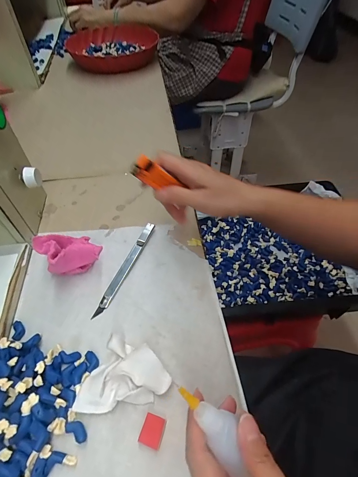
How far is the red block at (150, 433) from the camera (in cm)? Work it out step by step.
Edge pixels: (158, 415), (147, 447)
Actual size: about 2.8 cm
Size in the image = sqrt((158 - 147)^2 + (447 - 415)^2) = 34 px
Focal length: about 280 px
Depth = focal length * actual size / size in the image = 280 * 2.8 / 34 = 23.1 cm
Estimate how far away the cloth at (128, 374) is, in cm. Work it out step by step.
Edge pixels: (81, 383), (171, 383)
Actual size: about 8.3 cm
Size in the image = 171 - 81 = 90 px
Depth = focal length * actual size / size in the image = 280 * 8.3 / 90 = 25.8 cm
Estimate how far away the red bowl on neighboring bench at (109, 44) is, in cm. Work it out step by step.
Edge pixels: (66, 51), (158, 39)
Actual size: about 24.9 cm
Size in the image = sqrt((158 - 66)^2 + (51 - 39)^2) = 93 px
Depth = focal length * actual size / size in the image = 280 * 24.9 / 93 = 75.0 cm
